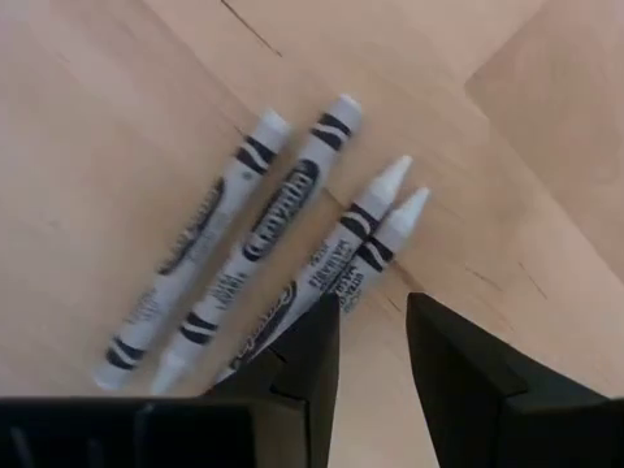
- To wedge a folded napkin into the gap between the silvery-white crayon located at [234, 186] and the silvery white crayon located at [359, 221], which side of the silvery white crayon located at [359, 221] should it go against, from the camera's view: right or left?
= left
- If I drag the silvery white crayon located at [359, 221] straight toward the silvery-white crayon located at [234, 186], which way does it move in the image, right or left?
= left
